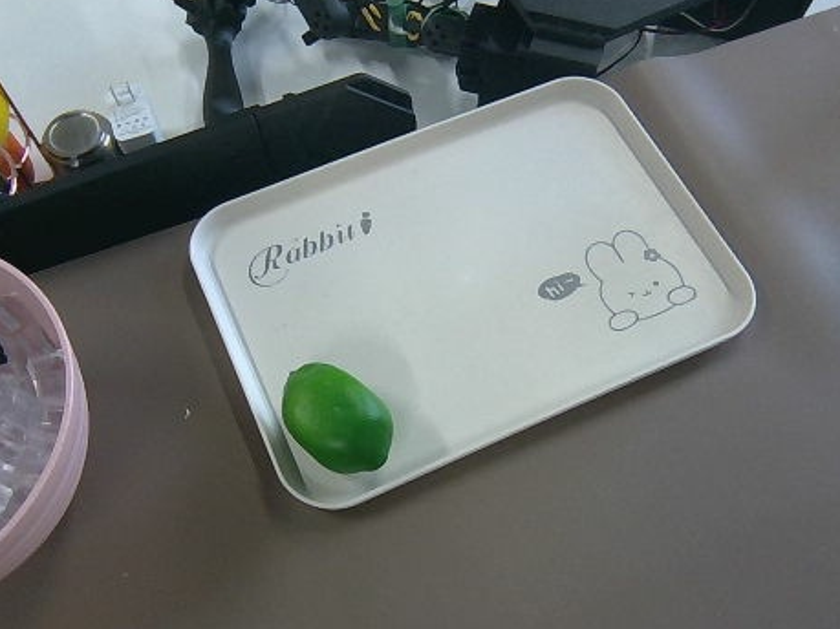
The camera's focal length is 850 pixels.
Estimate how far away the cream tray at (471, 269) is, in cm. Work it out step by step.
Real span ≈ 31.1 cm
Opposite edges: (239, 378), (682, 181)
Apparent span = √((682 − 239)² + (378 − 181)²) = 485 px
Depth = focal length × real span ÷ apparent span = 850 × 31.1 ÷ 485 = 54.5 cm
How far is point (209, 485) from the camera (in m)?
0.483
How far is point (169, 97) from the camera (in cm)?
72.6
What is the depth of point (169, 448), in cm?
49.3
